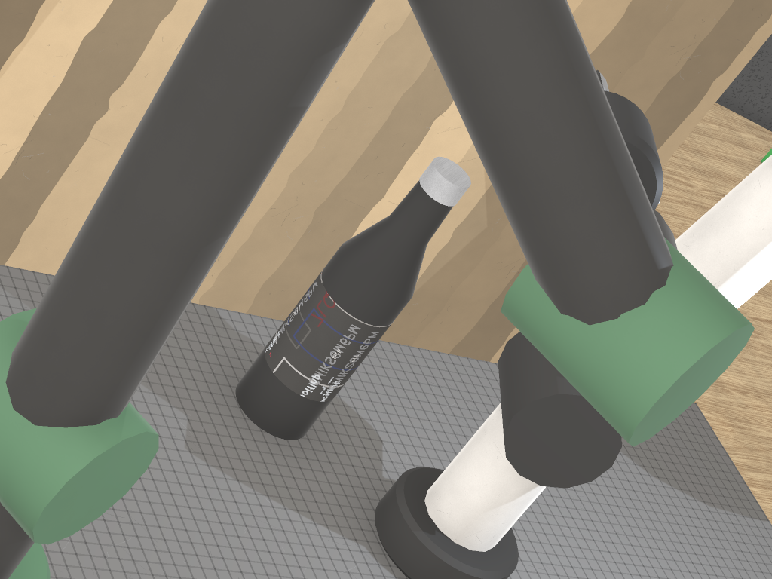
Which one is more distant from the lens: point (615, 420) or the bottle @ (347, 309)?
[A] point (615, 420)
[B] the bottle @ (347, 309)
B

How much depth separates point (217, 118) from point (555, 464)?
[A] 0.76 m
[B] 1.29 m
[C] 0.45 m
C

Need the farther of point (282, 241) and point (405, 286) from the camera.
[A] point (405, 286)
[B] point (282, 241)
B

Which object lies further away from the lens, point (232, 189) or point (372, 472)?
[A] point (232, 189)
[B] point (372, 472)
B

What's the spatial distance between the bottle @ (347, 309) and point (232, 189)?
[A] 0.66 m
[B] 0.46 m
B

